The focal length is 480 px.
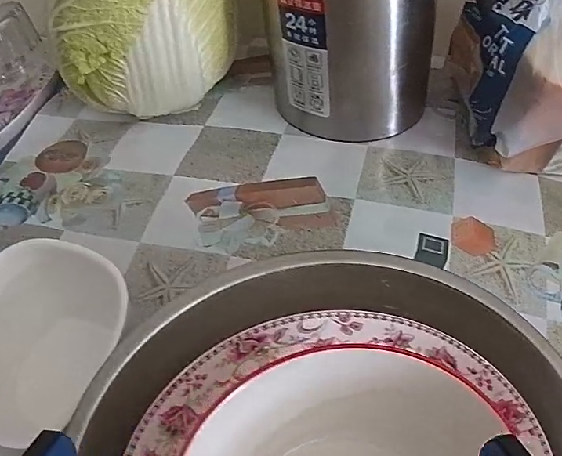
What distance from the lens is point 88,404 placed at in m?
0.180

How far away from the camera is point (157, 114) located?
377mm

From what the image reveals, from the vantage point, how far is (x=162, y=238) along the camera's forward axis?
1.030ft

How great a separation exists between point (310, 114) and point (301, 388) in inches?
8.60

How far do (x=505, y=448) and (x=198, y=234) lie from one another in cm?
25.0

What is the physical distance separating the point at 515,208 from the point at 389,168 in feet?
0.308

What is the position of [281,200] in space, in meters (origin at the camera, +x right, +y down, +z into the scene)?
(0.001, -0.018, 0.325)

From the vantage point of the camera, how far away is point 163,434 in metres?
0.181

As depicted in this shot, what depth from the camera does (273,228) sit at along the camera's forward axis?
0.310 m

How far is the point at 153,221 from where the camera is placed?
0.325 m

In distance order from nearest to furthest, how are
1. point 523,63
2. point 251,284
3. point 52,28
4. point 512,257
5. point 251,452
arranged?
point 251,452 → point 251,284 → point 523,63 → point 512,257 → point 52,28

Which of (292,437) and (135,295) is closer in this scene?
(292,437)

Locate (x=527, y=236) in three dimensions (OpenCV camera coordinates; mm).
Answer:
(163, 1, 290)

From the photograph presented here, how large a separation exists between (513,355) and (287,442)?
0.359 feet

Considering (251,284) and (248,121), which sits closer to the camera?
(251,284)

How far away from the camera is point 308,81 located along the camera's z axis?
33.1cm

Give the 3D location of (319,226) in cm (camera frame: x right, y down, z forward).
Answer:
(2.4, -0.1, 30.7)

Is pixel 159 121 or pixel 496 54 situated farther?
pixel 159 121

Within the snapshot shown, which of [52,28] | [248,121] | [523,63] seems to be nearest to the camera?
[523,63]

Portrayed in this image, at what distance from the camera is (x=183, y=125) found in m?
0.390

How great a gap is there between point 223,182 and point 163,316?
0.502 feet

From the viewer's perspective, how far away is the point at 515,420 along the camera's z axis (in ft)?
0.570

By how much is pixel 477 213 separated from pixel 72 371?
277 mm
